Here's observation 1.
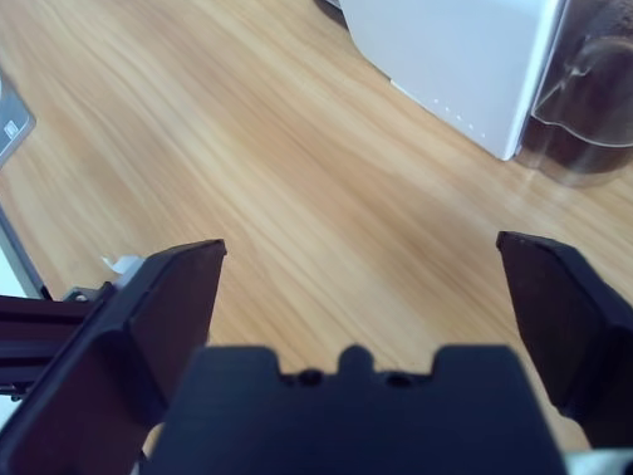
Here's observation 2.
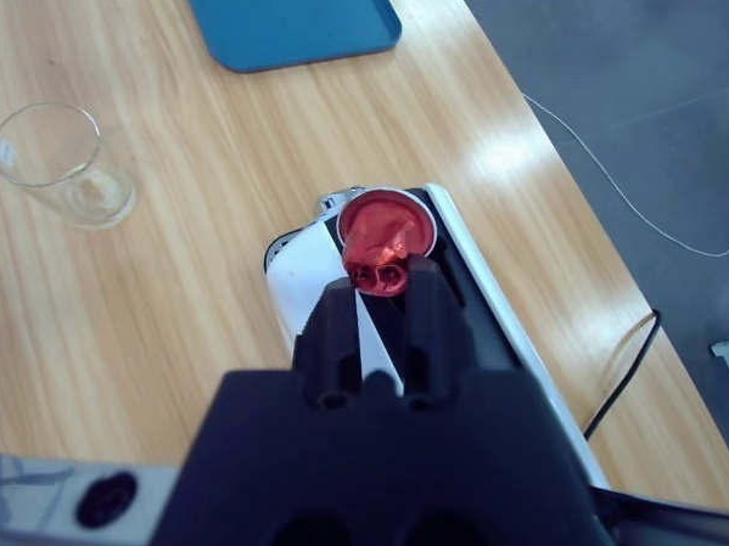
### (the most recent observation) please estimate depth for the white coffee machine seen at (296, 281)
It's about 5.9 inches away.

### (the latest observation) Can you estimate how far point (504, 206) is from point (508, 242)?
Around 1.8 inches, point to point.

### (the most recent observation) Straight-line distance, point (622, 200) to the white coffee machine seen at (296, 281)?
About 69.7 inches, straight-line.

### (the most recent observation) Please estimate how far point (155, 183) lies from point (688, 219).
79.7 inches

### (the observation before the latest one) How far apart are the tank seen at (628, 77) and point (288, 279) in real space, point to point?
roughly 10.0 inches

